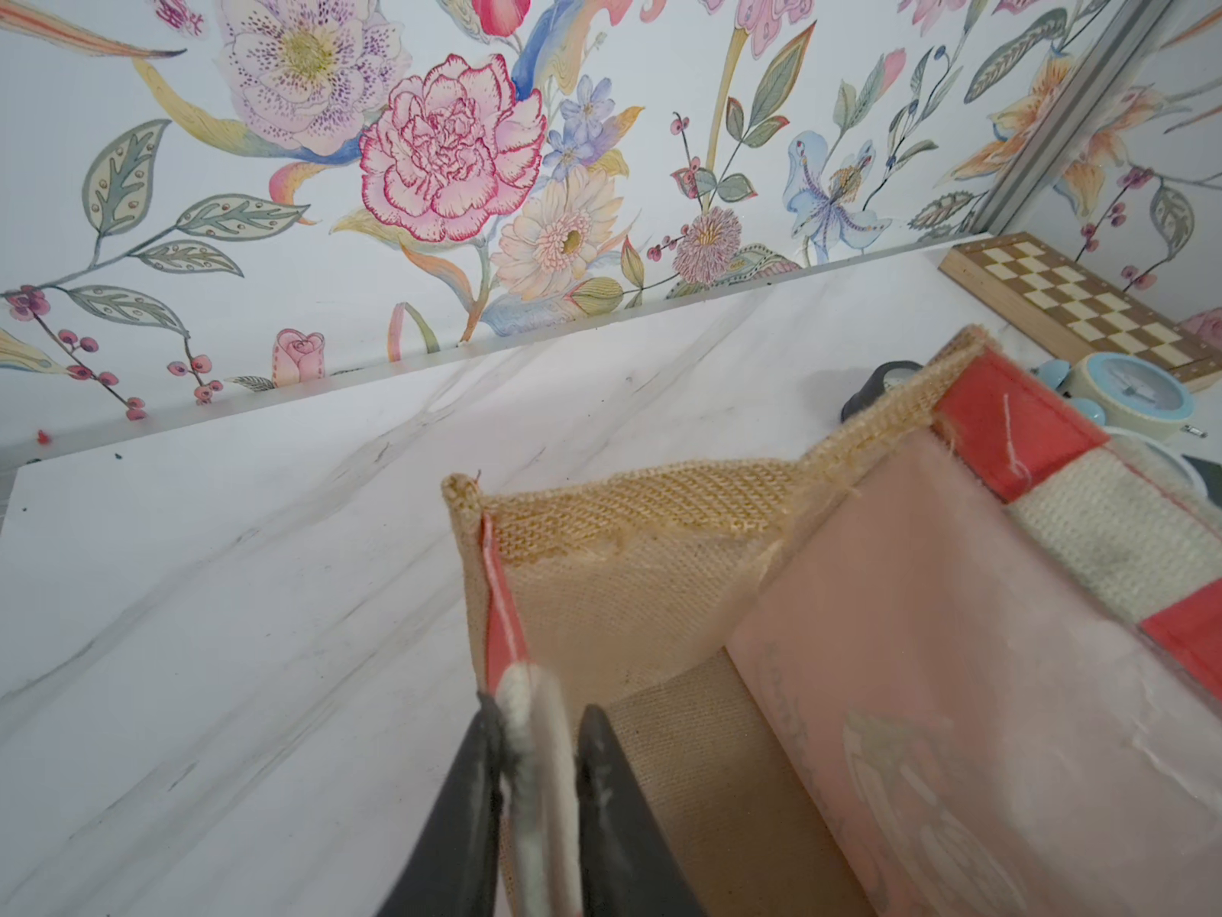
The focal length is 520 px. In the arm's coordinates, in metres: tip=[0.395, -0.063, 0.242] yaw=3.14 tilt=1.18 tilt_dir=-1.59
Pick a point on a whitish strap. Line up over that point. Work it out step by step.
Whitish strap: at (541, 761)
Going straight down, the gripper lands at: (542, 738)
Gap right in the picture ≈ -0.001 m
Gap up in the picture ≈ -0.006 m
Picture right, in the arm's axes = (cos(yaw), sin(yaw)) = (cos(3.14), sin(3.14)) = (-1.000, 0.002)
Picture up, in the arm's axes = (-sin(yaw), cos(yaw)) = (-0.002, -1.000)
Move = gap right × picture right + gap up × picture up = -0.001 × (-1.000, 0.002) + (-0.006) × (-0.002, -1.000) = (0.001, 0.006) m
Target = tip + move = (0.395, -0.063) + (0.001, 0.006) = (0.396, -0.057) m
Distance to move = √(0.001² + 0.006²) = 0.006 m
Lined up before moving (within 0.02 m)? 0.006 < 0.02, so yes
